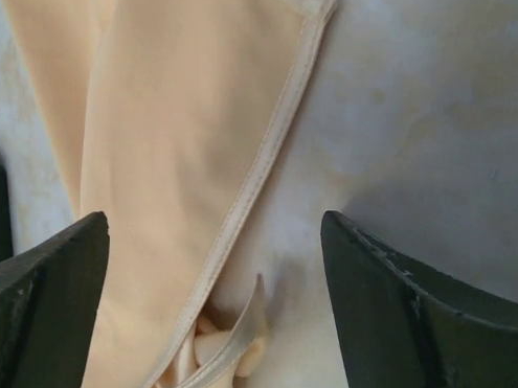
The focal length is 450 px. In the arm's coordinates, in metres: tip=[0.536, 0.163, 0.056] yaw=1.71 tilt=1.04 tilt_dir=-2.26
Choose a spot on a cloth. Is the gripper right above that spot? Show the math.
Cloth: pixel (166, 24)
Going straight down, the gripper lands at: (279, 203)
Gap right in the image ≈ -0.046 m
Gap up in the image ≈ 0.066 m
Image right, in the arm's axes = (cos(yaw), sin(yaw)) = (cos(1.71), sin(1.71)) = (-0.139, 0.990)
Image up, in the arm's axes = (-sin(yaw), cos(yaw)) = (-0.990, -0.139)
Move = gap right × image right + gap up × image up = -0.046 × (-0.139, 0.990) + 0.066 × (-0.990, -0.139) = (-0.059, -0.055) m
New position = tip + move = (0.536, 0.163) + (-0.059, -0.055) = (0.477, 0.108) m
Length of the move = √((-0.059)² + (-0.055)²) = 0.081 m
Lined up (within 0.02 m)? 0.081 ≥ 0.02, so no
